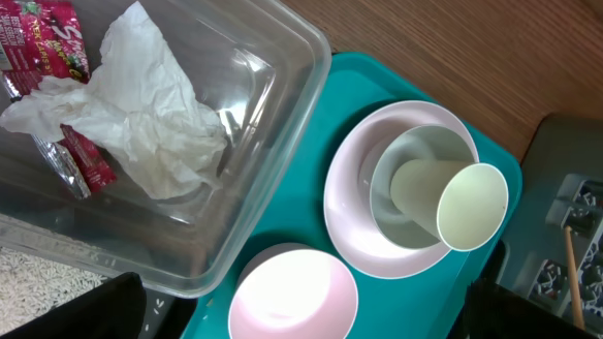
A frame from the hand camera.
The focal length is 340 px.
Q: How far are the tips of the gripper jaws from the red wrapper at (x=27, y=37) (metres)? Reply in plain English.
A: The straight-line distance between the gripper tips and the red wrapper at (x=27, y=37) is 0.248 metres.
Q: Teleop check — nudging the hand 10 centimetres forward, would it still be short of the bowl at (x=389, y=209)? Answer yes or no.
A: Yes
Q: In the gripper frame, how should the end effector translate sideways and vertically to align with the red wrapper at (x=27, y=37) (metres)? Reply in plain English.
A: The in-plane displacement from the gripper axis to the red wrapper at (x=27, y=37) amounts to 0.181 metres left and 0.056 metres up.
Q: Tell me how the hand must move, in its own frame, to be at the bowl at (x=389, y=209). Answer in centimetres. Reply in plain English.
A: In the end effector's own frame, reaching the bowl at (x=389, y=209) takes a move of 8.7 centimetres right, 11.7 centimetres down and 22.9 centimetres forward.
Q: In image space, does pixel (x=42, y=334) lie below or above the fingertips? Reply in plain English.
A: In the image, pixel (x=42, y=334) is below the fingertips.
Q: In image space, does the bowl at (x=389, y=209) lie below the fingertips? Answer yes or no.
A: No.
